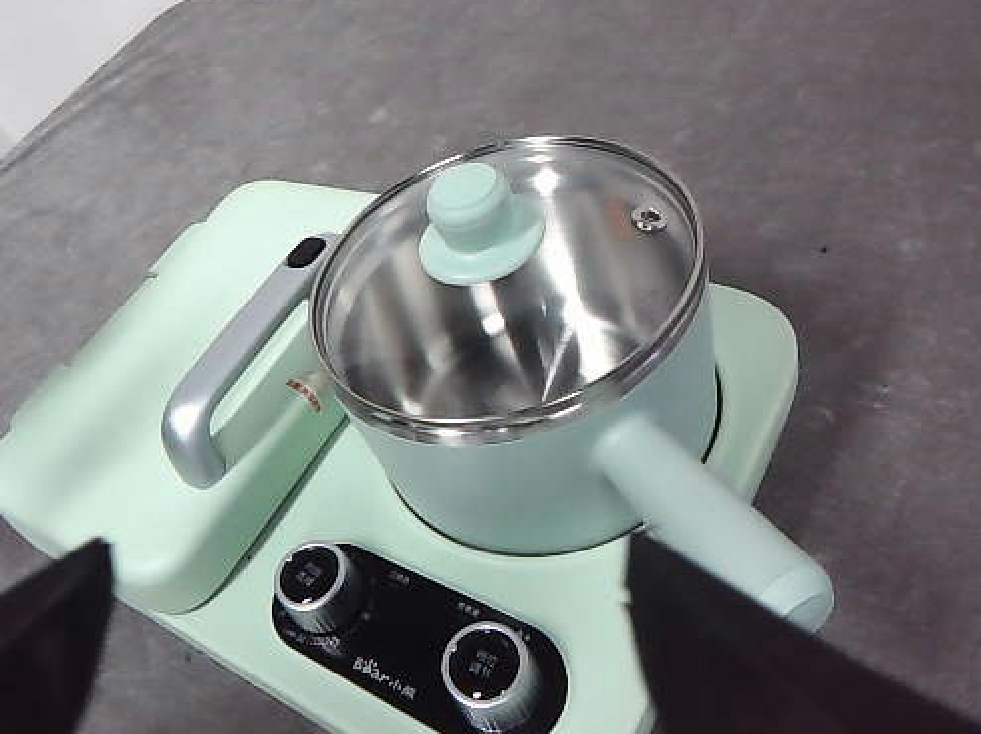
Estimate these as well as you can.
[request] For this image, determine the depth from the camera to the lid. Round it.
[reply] The camera is 13 inches from the lid.
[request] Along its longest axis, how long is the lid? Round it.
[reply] 6 inches.
